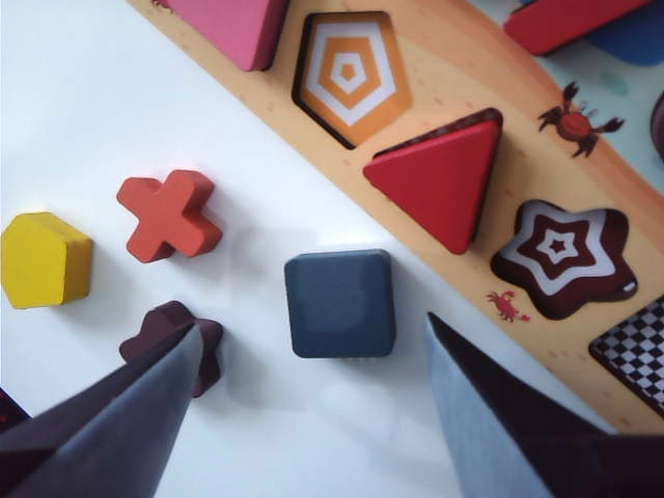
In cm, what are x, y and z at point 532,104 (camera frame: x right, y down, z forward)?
(4.8, -3.5, 11.6)

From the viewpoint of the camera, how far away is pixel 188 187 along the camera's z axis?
6.02 inches

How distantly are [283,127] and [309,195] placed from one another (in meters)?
0.023

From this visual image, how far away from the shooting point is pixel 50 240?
0.170 meters

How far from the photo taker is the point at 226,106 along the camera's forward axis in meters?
0.153

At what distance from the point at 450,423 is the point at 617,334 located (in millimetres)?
67

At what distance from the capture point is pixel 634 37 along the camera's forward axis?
10.2 centimetres

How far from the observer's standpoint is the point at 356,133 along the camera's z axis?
14.1cm

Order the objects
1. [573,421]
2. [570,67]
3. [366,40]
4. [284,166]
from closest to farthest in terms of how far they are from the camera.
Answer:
[573,421], [570,67], [366,40], [284,166]

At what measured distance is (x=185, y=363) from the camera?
0.365 ft

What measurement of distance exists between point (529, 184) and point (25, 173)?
17.6 cm

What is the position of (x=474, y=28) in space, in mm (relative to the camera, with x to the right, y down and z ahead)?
(33, -53, 114)

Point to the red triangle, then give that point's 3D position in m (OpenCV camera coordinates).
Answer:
[441,175], at (0.027, -0.019, 0.125)

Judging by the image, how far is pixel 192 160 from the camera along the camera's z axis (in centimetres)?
16.1

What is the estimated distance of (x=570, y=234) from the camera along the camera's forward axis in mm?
130

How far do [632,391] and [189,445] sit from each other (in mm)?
151

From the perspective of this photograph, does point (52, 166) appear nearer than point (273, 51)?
No
